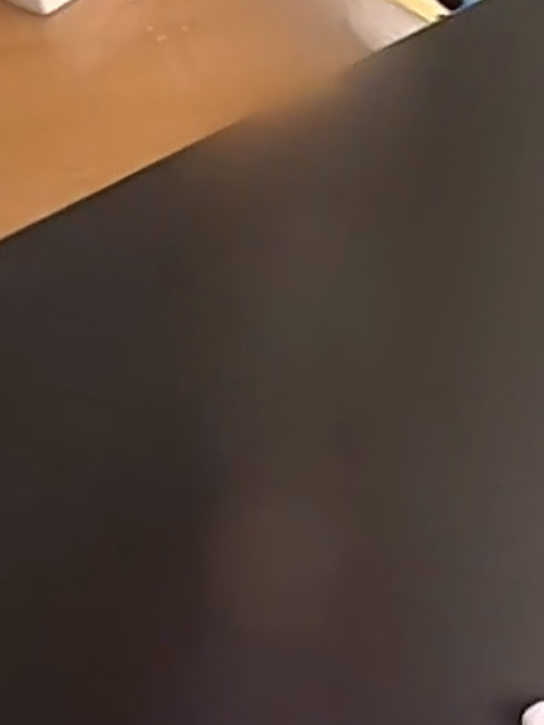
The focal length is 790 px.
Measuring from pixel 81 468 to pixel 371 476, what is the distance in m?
0.231

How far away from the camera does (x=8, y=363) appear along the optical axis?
50.8 centimetres

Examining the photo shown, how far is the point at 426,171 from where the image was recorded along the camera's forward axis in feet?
2.087

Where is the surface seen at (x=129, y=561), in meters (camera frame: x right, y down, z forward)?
(-0.100, 0.142, 0.575)

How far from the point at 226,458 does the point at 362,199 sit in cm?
23.4

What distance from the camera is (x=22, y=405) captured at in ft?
1.709

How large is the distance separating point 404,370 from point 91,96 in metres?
0.468

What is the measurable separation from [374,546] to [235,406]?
0.518 ft

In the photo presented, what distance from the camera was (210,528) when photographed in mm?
601

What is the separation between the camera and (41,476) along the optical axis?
536mm

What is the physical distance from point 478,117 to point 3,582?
0.488m

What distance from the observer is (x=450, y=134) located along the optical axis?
24.79 inches

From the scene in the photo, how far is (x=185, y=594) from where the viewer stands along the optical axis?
0.589 meters

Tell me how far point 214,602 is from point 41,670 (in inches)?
4.98

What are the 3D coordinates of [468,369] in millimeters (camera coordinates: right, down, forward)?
(161, 6, 637)

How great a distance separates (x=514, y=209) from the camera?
2.061 ft

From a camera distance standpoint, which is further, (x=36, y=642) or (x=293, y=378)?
(x=293, y=378)

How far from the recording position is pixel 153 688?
570mm

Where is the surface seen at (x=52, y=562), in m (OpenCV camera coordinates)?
(-0.145, 0.134, 0.542)

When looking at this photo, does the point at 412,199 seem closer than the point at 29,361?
No
